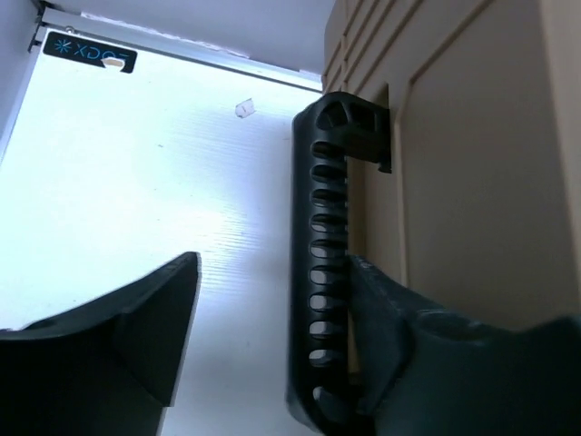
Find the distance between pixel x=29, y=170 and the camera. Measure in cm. About 42.3 cm
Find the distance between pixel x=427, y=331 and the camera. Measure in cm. About 6.9 cm
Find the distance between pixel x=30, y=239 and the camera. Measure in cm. About 40.9 cm
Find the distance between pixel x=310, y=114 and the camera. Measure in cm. About 15.5 cm
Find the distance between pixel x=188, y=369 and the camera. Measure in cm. About 41.1 cm
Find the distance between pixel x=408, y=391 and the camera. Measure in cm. About 7.4 cm
